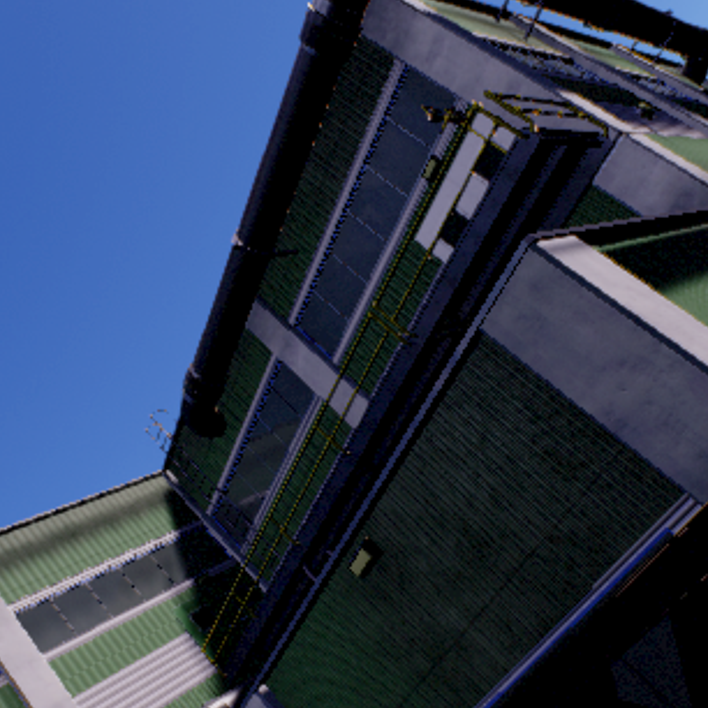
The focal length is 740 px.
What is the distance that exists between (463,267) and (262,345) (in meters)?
9.34

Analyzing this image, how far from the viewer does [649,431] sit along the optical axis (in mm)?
6668

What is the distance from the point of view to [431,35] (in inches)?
640

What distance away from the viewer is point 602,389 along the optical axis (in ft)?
22.5

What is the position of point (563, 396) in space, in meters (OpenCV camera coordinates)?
(1.96, 0.44, 7.15)

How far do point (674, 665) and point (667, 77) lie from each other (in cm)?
2621

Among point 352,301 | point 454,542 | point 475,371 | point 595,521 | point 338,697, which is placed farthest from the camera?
point 352,301

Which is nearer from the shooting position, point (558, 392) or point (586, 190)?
point (558, 392)

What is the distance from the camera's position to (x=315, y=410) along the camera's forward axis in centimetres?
2039

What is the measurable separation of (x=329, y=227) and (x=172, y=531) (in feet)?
36.9

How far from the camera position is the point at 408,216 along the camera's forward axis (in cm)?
1754

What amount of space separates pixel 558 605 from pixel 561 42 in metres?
19.2

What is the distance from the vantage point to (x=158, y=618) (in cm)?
2049

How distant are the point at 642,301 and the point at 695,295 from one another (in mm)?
2121

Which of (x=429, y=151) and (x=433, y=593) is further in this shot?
(x=429, y=151)

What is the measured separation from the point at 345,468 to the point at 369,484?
2.78m

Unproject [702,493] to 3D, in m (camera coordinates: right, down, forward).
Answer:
(2.98, 1.23, 6.47)

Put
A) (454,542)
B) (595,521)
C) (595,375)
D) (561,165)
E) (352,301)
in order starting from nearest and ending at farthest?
(595,375)
(595,521)
(454,542)
(561,165)
(352,301)

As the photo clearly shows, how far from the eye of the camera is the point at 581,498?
737cm

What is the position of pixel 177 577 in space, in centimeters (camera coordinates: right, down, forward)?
(-556, 699, 2212)

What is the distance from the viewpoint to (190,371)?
20865mm

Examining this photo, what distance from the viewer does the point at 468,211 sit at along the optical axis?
16528 mm

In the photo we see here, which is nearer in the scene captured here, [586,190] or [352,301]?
[586,190]
